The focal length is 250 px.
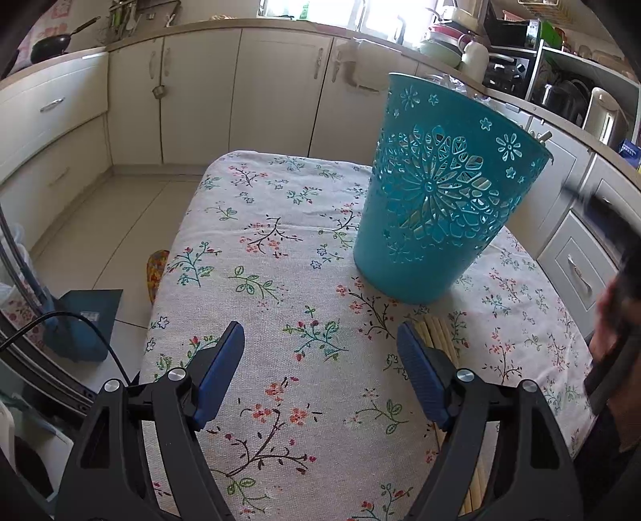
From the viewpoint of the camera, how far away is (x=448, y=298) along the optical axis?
0.210 metres

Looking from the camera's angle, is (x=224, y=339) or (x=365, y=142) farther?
(x=365, y=142)

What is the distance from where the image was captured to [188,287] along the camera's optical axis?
160 mm

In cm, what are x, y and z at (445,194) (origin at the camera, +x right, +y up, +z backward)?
(7.2, 3.7, -12.3)

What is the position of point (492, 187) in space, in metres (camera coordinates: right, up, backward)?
(0.094, 0.039, -0.104)

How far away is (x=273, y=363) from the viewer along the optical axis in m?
0.138

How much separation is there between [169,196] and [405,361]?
45.31 inches

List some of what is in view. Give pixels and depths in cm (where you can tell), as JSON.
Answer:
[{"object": "blue box", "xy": [80, 321]}, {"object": "teal cut-out basket", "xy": [441, 192], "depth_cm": 12.5}, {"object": "floral tablecloth", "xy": [281, 257], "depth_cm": 20.4}]

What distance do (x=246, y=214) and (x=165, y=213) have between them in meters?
0.857

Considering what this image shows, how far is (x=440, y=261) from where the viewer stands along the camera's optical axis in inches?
5.89

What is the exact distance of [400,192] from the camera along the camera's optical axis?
0.146m

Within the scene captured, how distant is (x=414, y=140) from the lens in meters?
0.123

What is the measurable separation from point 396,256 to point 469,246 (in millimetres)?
53

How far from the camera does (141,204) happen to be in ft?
2.870

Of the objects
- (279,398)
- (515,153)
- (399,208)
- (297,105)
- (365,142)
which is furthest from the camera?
(365,142)

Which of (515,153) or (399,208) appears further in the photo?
(399,208)

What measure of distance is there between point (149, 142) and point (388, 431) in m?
1.379

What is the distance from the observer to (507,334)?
0.612ft
